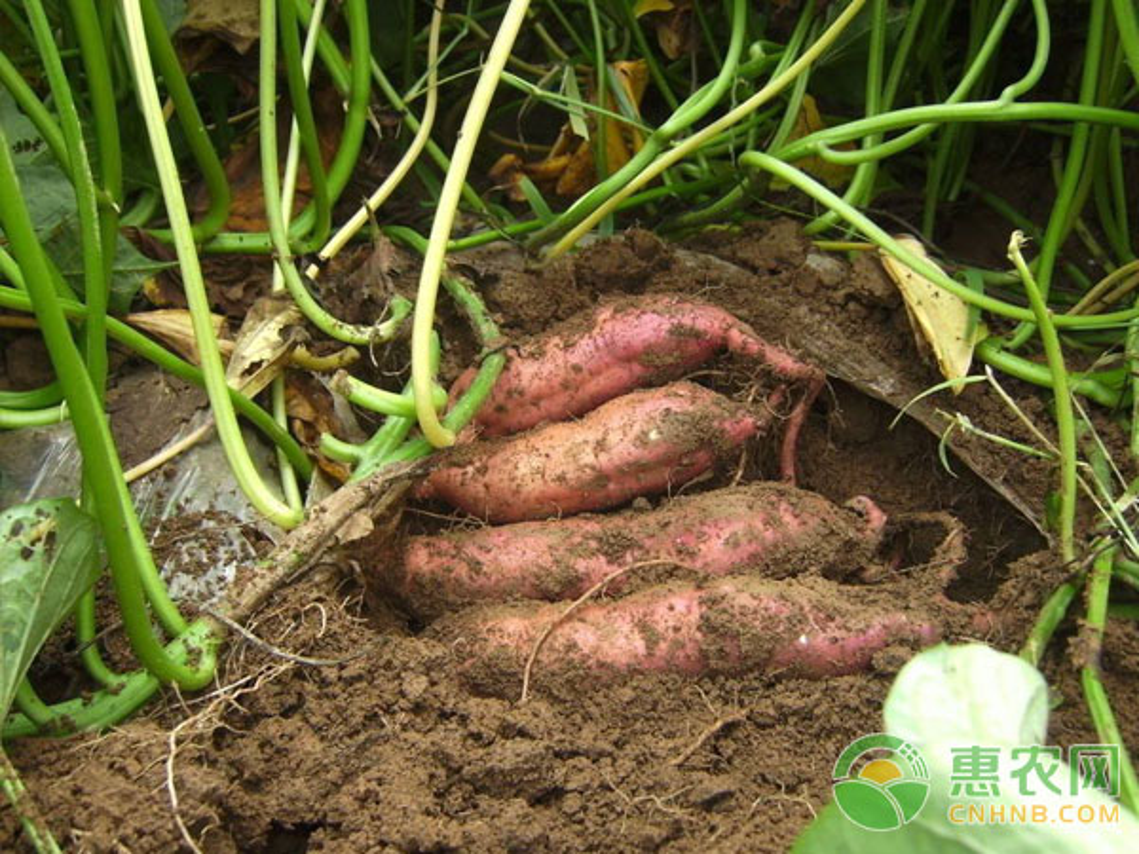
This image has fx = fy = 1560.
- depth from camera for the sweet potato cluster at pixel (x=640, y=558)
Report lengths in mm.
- Close to 579 mm.
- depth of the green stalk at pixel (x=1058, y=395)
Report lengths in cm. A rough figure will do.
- 54 cm, roughly.
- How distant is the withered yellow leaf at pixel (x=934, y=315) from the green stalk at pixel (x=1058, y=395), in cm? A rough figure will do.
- Approximately 8 cm.
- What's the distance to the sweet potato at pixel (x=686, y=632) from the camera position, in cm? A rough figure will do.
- Somewhere near 55 cm.
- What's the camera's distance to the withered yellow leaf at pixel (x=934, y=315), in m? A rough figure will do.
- It's about 0.62 m away.
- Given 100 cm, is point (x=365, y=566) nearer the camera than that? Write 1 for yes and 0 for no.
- 1
